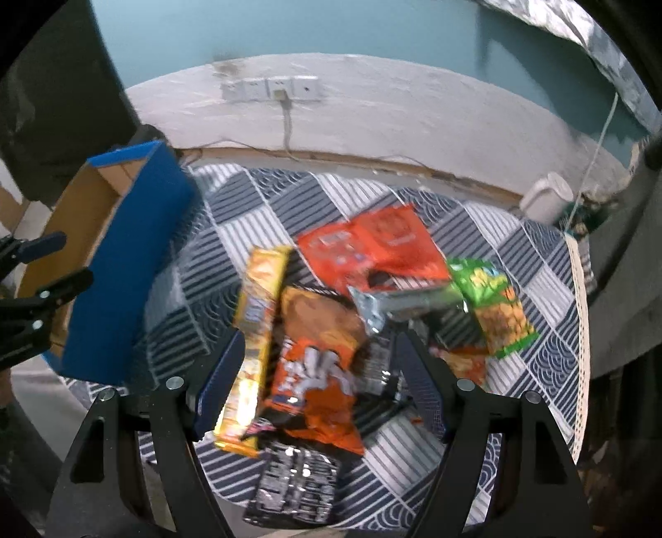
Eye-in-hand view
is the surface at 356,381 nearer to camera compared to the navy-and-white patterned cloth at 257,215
yes
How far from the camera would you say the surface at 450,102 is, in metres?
0.554
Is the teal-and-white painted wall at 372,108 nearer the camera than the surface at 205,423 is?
no
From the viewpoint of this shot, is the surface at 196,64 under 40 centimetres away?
no
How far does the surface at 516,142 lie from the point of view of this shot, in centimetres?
56.7
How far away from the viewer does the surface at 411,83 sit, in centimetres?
54.5
